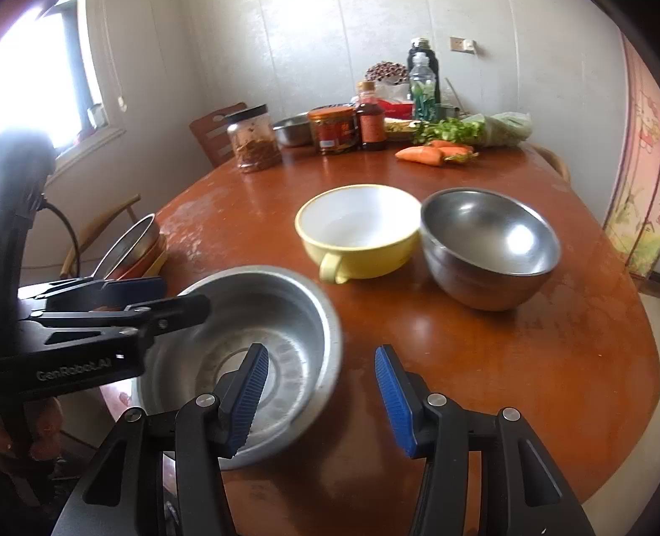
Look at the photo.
Looking at this photo, is point x=442, y=324 farther from the camera than the yellow bowl at x=358, y=230?
=> No
Is the wide steel basin at x=295, y=350 or is point x=123, y=172 the farther one from the camera?
=> point x=123, y=172
Checking: how far is the deep steel bowl at x=489, y=243 from my camera right now? I need it in millimetres. Leave out the unit.
=> 191
Tell me how far into the scene point x=503, y=114 sits, measured from the camera. I need it in millimetres. Leave out the unit.
=> 511
